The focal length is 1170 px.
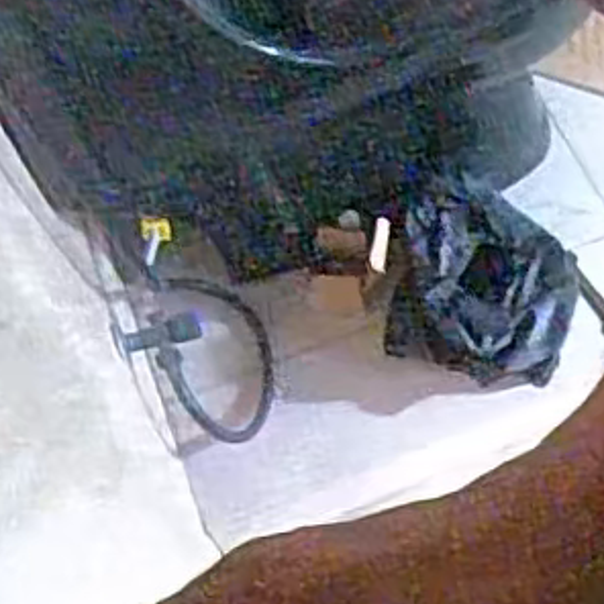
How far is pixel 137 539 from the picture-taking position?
130.6 cm

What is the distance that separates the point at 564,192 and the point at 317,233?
0.32m

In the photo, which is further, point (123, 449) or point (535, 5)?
point (123, 449)

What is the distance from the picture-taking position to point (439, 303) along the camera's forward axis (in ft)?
4.17

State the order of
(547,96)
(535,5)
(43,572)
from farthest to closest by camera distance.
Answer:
1. (547,96)
2. (43,572)
3. (535,5)

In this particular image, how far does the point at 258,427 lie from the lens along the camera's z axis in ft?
4.28

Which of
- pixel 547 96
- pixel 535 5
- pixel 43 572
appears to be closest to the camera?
pixel 535 5

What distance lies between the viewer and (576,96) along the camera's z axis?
1472mm

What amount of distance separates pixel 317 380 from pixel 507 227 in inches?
11.66

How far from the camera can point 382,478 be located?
136.3cm

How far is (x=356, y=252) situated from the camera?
1.38 metres

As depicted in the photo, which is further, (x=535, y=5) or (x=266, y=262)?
(x=266, y=262)

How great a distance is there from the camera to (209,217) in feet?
4.26

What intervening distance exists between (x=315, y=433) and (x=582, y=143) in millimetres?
499

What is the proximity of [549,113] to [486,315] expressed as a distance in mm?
328

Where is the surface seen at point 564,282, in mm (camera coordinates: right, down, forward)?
(304, -23, 1329)

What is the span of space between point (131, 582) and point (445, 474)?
371mm

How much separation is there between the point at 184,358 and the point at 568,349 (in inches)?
17.61

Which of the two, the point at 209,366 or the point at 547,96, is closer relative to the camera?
the point at 209,366

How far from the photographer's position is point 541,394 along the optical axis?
135.0 centimetres

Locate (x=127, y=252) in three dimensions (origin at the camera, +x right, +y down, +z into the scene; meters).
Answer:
(-0.184, -0.054, 1.288)

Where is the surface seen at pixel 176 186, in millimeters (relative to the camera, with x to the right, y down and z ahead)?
(-128, -121, 1246)

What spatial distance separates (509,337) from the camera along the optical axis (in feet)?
4.14
